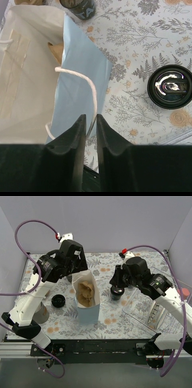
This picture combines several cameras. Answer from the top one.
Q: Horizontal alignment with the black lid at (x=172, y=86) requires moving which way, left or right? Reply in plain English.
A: For alignment with the black lid at (x=172, y=86), the direction of travel is right.
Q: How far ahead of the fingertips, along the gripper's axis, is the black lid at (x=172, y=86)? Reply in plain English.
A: The black lid at (x=172, y=86) lies ahead of the gripper tips, along the gripper axis, by 0.130 meters.
